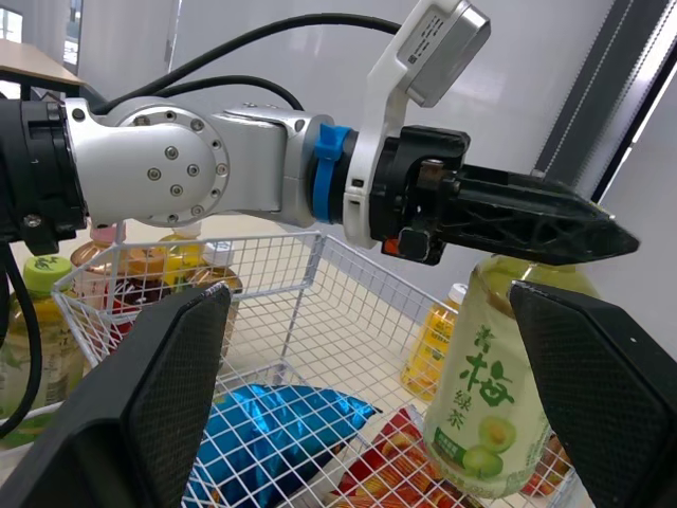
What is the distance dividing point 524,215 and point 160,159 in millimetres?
157

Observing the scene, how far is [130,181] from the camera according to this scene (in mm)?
186

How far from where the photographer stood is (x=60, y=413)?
0.06 metres

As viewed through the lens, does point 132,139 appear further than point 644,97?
No

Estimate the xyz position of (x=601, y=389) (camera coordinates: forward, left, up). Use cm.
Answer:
(7.0, -4.5, -2.3)

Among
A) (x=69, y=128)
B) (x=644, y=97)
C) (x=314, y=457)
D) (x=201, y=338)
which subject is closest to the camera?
(x=201, y=338)

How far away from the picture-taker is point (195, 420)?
0.254 feet

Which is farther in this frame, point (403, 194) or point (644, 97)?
point (644, 97)

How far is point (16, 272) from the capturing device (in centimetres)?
21.1

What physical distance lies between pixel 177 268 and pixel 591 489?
36.6cm

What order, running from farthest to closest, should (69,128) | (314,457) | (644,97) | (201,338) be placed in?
1. (644,97)
2. (314,457)
3. (69,128)
4. (201,338)

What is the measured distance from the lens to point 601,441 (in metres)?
0.07

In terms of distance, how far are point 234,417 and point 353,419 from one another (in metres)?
0.10

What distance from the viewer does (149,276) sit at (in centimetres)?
35.6

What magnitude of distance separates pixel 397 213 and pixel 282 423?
20.2 centimetres

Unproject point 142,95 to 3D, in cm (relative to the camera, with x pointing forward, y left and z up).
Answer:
(21.1, 10.1, 8.2)

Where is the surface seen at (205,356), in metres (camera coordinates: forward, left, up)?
(0.083, 0.027, -0.021)

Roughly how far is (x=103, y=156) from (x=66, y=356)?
0.694 ft

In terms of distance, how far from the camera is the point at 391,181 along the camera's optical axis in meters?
0.19

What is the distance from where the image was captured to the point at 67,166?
17.6cm

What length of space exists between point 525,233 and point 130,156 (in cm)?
17.0

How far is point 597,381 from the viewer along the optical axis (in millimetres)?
71

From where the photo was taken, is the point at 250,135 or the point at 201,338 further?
the point at 250,135
